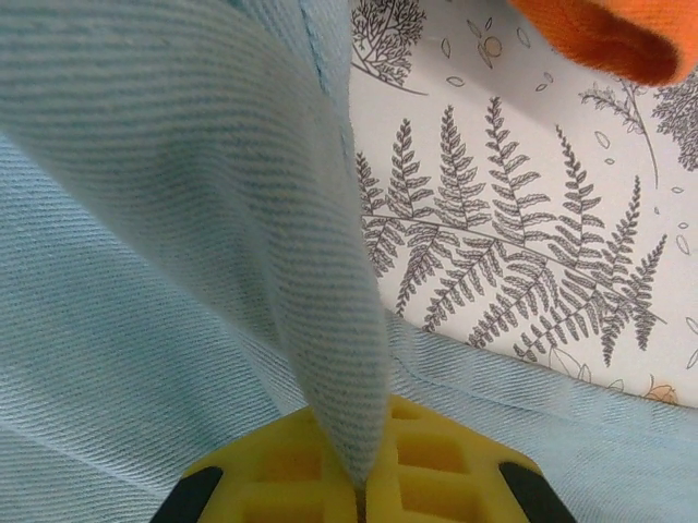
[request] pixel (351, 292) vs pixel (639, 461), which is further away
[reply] pixel (639, 461)
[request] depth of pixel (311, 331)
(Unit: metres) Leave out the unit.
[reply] 0.07
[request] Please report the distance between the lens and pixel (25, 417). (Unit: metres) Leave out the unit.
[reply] 0.11
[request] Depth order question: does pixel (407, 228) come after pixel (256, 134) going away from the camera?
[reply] Yes.
